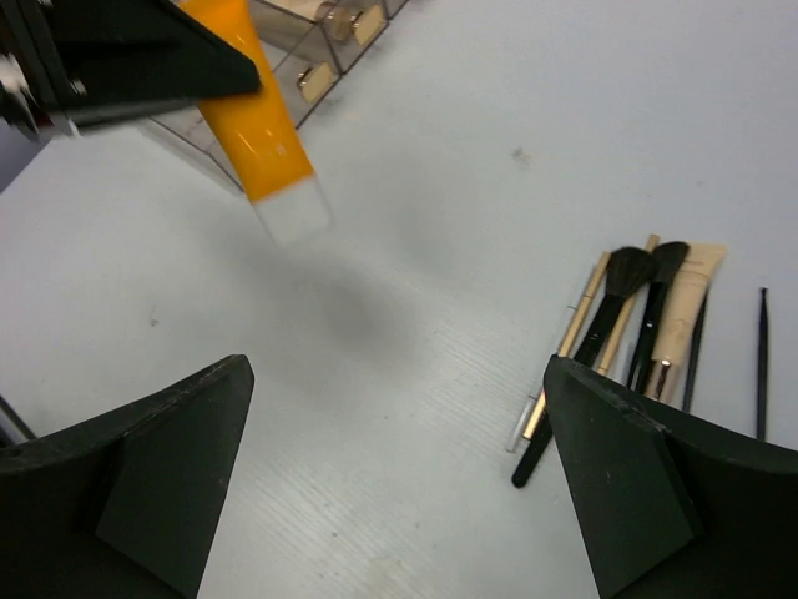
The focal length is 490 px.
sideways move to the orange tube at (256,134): 62 mm to the left
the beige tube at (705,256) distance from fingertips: 298 mm
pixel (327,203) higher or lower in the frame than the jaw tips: higher
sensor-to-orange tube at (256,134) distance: 217 mm
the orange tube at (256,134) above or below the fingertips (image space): above
